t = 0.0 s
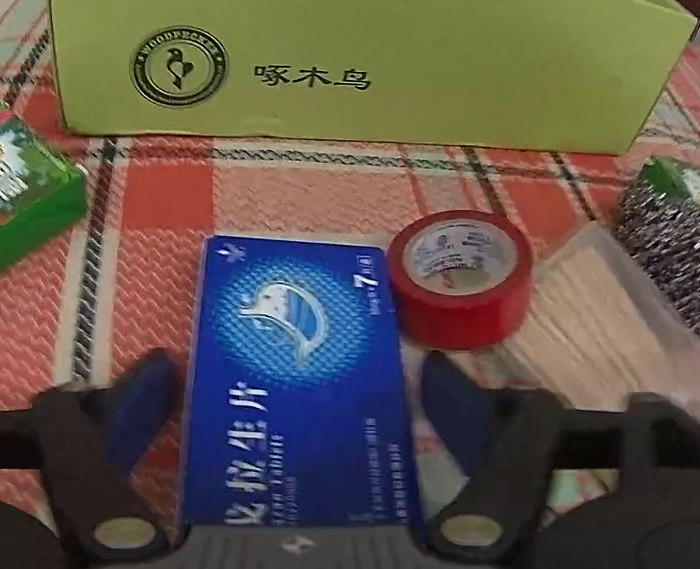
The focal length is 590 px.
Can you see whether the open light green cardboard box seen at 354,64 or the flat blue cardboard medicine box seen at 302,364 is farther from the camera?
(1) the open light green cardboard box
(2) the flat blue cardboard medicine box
1

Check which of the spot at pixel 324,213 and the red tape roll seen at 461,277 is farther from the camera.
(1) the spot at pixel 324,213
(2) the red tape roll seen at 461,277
1

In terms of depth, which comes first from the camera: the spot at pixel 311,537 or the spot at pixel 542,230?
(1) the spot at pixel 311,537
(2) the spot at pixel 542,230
1

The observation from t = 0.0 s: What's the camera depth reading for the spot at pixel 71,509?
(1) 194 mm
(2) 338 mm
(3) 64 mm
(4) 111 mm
3

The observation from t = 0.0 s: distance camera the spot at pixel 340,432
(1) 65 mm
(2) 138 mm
2

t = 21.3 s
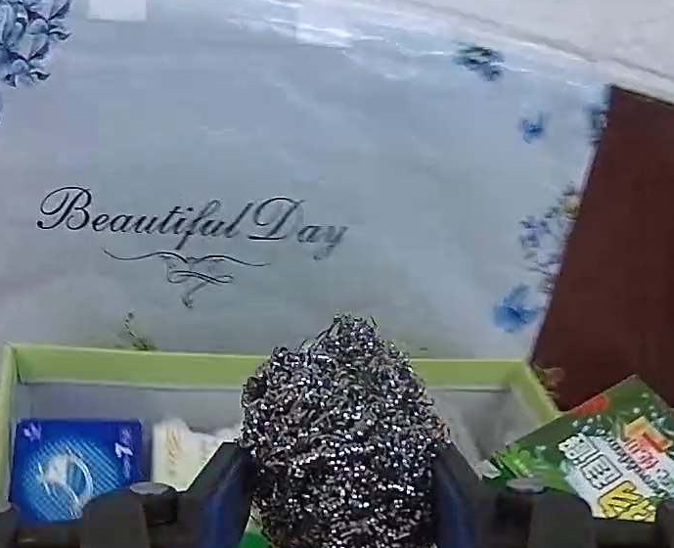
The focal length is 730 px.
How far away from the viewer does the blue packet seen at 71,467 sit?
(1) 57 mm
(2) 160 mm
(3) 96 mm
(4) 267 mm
4

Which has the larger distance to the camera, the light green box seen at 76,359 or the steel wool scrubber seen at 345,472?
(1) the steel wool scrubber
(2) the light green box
2

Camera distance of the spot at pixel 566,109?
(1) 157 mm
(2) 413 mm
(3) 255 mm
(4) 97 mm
2

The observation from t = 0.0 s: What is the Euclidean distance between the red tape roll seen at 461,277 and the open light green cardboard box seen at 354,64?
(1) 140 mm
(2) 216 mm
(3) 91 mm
3

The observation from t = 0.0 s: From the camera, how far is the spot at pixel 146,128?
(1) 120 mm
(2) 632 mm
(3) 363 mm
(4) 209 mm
4

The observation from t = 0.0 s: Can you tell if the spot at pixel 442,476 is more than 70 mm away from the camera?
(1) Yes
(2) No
1

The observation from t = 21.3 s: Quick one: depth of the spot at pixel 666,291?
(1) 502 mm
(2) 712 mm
1

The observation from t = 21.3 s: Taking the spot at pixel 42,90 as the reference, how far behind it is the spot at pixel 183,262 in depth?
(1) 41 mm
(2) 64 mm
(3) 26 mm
2

